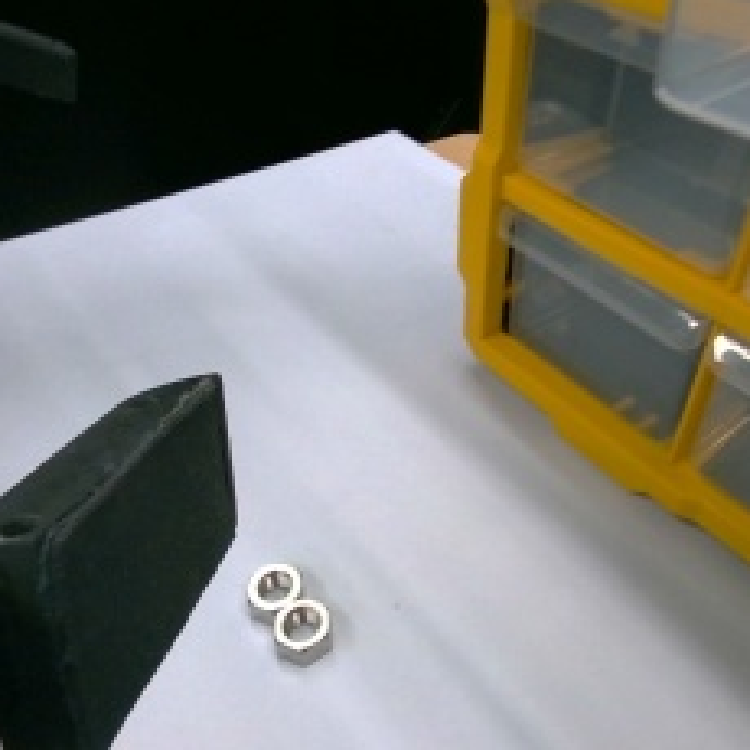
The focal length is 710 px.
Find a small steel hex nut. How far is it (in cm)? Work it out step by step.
Pixel: (301, 630)
Opposite edges: (303, 601), (303, 663)
Size in pixels = 663 - 601 = 62 px
Real size: about 2.4 cm
Depth = focal length * real size / size in pixels = 710 * 2.4 / 62 = 27.5 cm
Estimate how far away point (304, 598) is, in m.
0.288
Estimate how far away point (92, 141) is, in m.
1.274
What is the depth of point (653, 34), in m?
0.238
